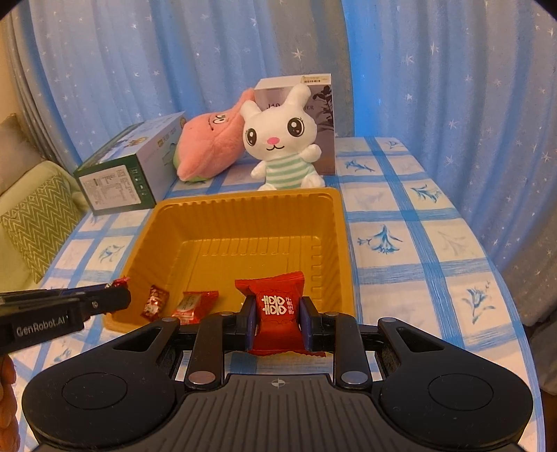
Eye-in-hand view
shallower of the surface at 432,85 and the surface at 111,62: The surface at 432,85
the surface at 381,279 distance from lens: 30.9 cm
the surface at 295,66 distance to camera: 50.0 cm
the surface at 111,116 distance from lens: 81.4 cm
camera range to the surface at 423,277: 29.8 cm
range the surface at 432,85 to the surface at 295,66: 33.0 cm
